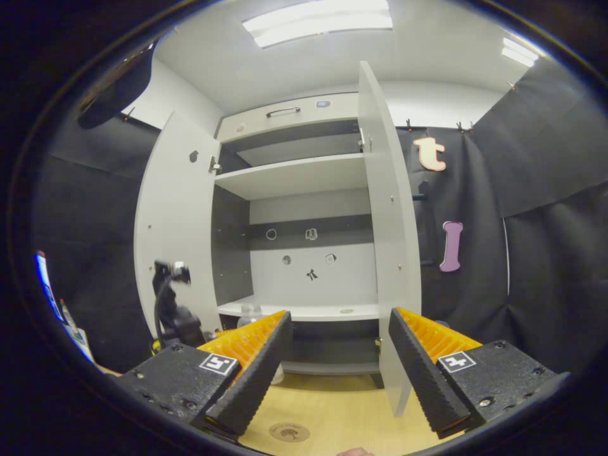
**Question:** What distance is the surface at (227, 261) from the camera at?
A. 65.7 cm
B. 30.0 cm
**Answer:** A

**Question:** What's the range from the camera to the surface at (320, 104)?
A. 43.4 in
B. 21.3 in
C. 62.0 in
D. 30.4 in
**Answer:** B

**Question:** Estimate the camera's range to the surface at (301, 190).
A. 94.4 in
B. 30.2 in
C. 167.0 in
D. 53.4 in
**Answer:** B

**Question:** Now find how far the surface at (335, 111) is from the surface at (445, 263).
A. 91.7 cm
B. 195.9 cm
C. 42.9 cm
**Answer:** A

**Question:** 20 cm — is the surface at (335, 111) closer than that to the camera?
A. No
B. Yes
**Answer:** A

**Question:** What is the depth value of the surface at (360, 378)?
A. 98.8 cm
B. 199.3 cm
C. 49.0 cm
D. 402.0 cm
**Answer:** C

